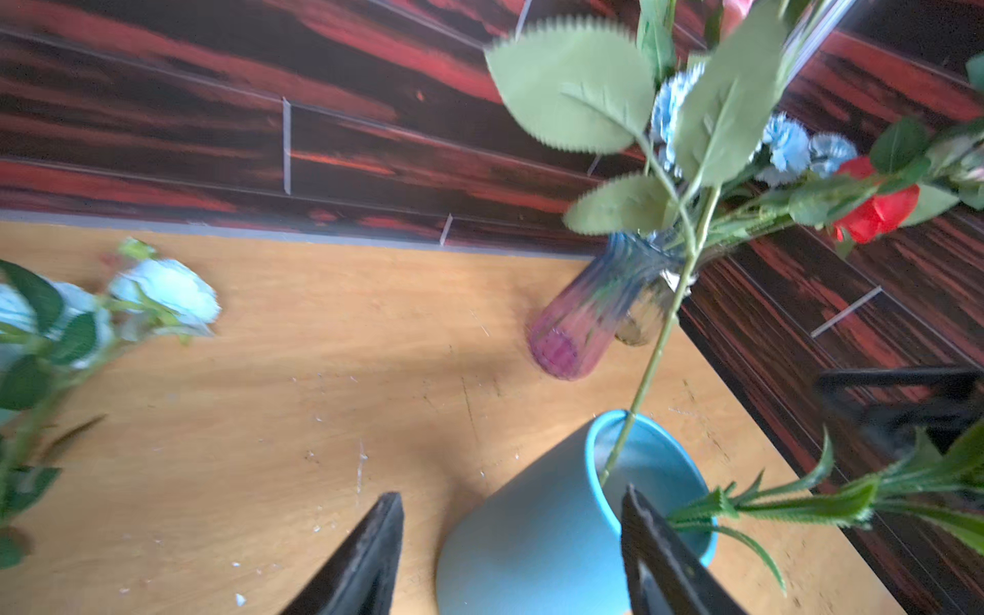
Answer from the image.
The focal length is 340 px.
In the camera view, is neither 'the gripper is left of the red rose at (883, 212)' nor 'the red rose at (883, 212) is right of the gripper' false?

yes

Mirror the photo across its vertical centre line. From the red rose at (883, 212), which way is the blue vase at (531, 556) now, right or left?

right

